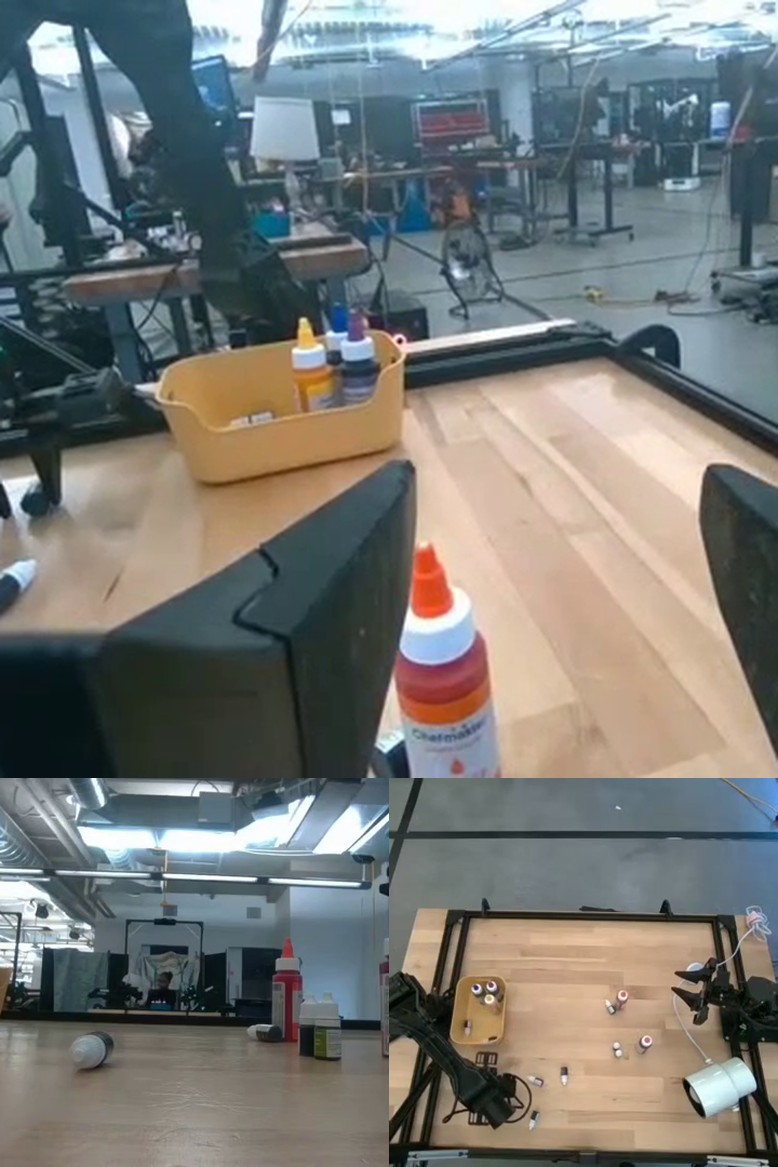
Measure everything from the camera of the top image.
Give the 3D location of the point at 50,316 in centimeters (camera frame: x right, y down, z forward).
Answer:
(-97.7, -21.4, 221.8)

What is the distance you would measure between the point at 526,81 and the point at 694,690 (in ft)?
15.96

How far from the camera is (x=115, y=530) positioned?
55.6 centimetres

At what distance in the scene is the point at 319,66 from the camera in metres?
4.45

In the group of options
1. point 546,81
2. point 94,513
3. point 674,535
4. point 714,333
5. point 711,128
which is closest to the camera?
point 674,535

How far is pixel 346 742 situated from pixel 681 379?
65.7 centimetres

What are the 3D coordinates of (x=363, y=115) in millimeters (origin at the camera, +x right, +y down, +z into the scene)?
(-136, -1663, 4297)

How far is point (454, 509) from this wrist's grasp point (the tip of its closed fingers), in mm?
411

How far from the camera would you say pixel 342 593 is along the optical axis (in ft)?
0.24

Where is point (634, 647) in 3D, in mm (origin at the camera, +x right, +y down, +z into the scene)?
(125, 132, 342)

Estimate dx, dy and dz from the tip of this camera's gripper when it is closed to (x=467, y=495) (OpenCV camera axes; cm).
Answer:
(3.3, 6.3, 42.0)

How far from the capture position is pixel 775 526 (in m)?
0.08

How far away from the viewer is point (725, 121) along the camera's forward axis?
4157mm

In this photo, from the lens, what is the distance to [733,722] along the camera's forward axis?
284 mm

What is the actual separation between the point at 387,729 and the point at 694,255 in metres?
4.84

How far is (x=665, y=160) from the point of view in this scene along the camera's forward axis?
4596 mm

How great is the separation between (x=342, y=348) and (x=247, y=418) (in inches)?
6.15

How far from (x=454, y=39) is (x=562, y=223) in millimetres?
1462

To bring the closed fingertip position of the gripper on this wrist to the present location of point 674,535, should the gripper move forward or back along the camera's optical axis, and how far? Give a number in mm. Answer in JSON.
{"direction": "forward", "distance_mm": 323}

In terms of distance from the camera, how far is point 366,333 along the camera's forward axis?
0.62 metres

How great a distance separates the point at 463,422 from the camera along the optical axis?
0.67 meters

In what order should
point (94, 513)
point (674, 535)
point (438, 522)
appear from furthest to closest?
point (94, 513), point (438, 522), point (674, 535)

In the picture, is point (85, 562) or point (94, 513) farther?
point (94, 513)

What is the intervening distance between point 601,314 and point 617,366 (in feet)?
10.60

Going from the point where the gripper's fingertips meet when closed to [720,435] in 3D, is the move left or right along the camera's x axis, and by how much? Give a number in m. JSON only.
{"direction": "right", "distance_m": 0.254}

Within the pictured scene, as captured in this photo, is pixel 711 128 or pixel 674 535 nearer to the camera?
pixel 674 535

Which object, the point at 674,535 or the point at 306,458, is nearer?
the point at 674,535
